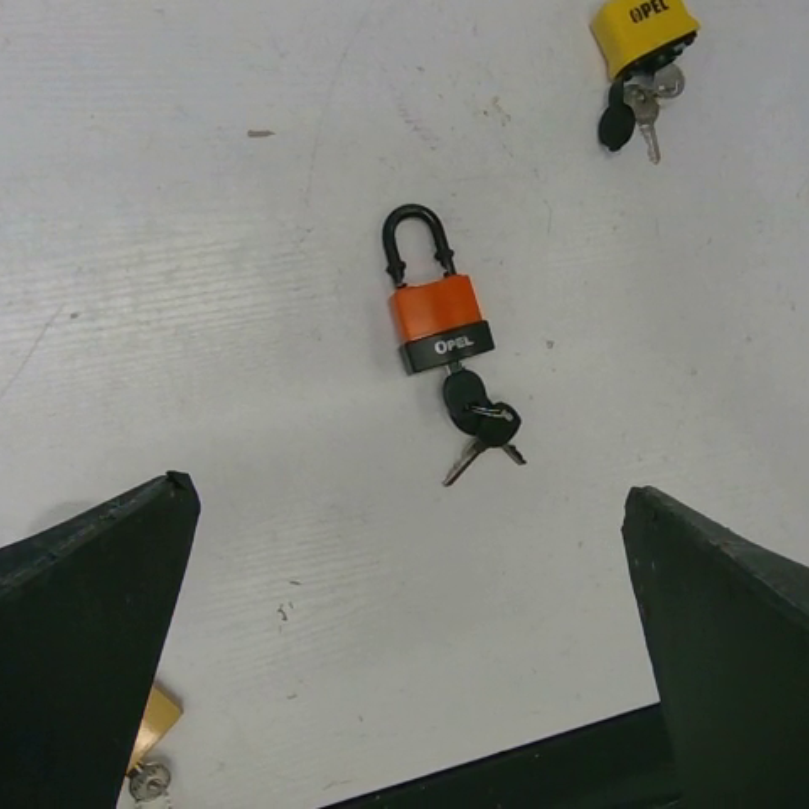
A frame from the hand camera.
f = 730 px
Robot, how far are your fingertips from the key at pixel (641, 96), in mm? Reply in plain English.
Around 343 mm, I'd say.
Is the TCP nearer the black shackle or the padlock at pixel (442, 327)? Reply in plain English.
Pretty sure it's the padlock.
